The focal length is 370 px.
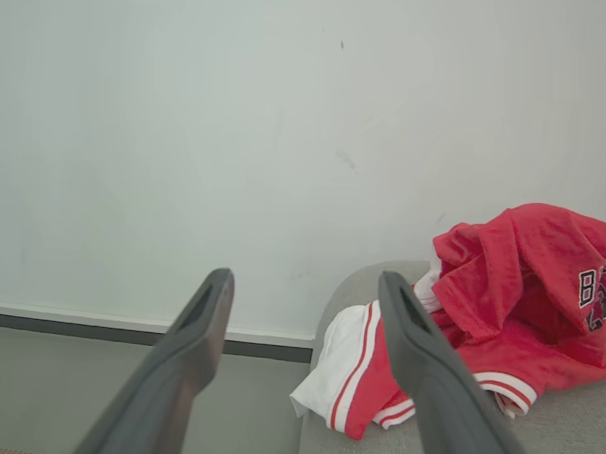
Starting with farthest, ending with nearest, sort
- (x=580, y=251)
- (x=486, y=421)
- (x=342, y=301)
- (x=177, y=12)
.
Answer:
1. (x=177, y=12)
2. (x=342, y=301)
3. (x=580, y=251)
4. (x=486, y=421)

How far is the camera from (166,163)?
0.625 meters

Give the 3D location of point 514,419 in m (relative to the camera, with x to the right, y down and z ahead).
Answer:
(0.152, 0.138, 0.247)

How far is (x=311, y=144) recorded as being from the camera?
22.99 inches

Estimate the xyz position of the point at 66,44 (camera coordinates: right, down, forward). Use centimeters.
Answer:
(-35.7, -27.5, 56.8)

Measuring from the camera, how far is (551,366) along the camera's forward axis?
0.231m

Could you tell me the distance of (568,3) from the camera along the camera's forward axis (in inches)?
18.44

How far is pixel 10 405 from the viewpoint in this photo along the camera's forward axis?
641 millimetres

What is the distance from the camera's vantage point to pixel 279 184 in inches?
24.23

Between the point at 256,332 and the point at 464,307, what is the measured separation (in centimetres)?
54.6

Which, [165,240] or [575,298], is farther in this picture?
[165,240]

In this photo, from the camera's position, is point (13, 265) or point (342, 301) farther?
point (13, 265)

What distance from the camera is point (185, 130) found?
59.9 centimetres

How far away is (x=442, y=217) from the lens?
603mm

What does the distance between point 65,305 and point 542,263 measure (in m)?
0.878

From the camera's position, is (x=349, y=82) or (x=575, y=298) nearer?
(x=575, y=298)

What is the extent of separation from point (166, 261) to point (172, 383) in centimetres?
67.9

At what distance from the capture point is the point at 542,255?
9.76 inches

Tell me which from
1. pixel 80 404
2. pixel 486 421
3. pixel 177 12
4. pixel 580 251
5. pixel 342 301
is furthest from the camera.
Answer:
pixel 80 404

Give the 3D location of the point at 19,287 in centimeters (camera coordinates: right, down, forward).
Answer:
(-61.5, 13.0, 77.6)

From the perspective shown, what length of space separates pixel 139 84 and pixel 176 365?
60.6 cm

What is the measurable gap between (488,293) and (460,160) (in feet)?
1.142

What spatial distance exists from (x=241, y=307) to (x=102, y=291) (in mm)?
294
